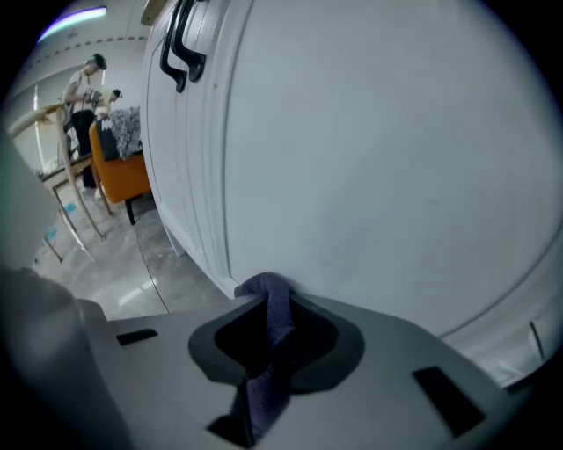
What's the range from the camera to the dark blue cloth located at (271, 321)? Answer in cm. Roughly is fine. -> It's roughly 8 cm from the lens.
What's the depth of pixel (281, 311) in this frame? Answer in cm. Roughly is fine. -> Roughly 9 cm from the viewpoint.
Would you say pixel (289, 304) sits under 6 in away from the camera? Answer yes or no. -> Yes
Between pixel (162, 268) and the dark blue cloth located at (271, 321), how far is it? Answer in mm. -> Straight line: 534 mm.
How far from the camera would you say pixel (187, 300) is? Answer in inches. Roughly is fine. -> That's 14 in.
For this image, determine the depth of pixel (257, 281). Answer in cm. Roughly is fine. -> 11 cm from the camera.
